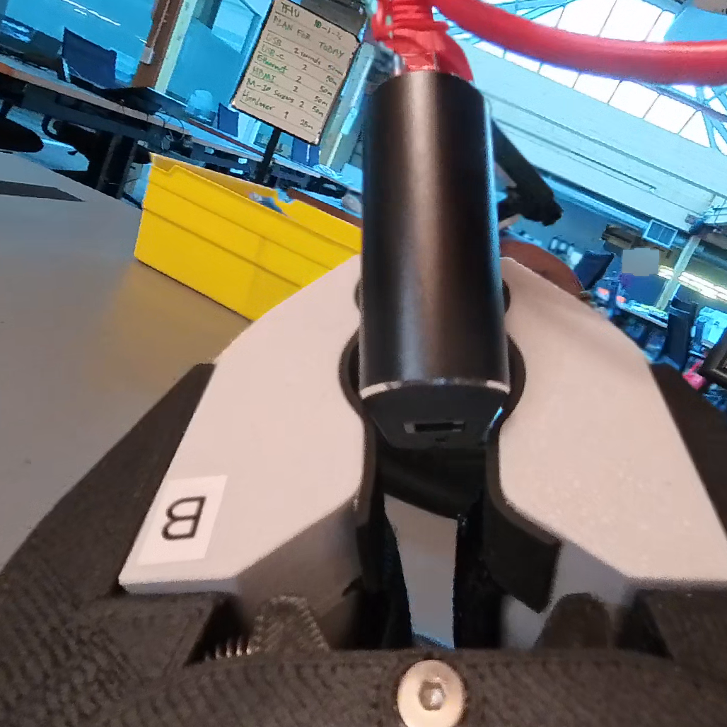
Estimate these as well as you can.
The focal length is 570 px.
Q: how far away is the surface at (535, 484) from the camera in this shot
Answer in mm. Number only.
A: 73
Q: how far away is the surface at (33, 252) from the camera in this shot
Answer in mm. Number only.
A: 491
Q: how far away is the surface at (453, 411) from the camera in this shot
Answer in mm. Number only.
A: 85
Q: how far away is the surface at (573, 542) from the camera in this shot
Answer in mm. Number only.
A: 66
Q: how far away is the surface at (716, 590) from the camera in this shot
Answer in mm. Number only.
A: 60
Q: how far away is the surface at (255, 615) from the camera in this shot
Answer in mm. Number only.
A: 68
